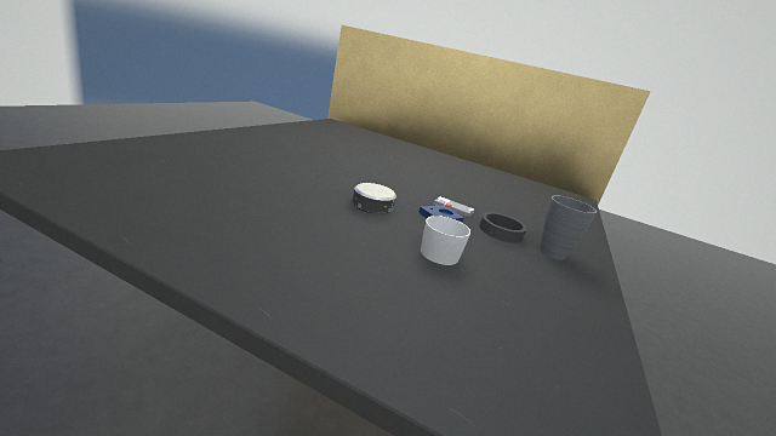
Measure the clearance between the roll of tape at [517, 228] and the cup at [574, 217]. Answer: 3.1 centimetres
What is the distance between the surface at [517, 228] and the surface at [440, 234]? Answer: 28.8 centimetres
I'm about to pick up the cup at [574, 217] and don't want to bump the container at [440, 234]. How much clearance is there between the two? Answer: 18.5 centimetres
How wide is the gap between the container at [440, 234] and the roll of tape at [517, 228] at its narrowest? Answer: 13.5 centimetres
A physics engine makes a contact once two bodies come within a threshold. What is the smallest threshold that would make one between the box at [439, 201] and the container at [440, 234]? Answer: 18.2 centimetres
